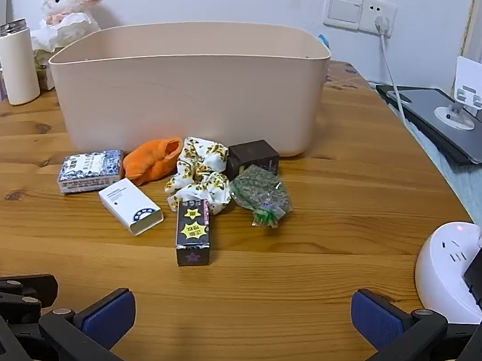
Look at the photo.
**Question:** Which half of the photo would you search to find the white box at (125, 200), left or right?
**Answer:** left

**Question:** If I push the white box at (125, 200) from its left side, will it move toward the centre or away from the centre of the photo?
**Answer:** toward the centre

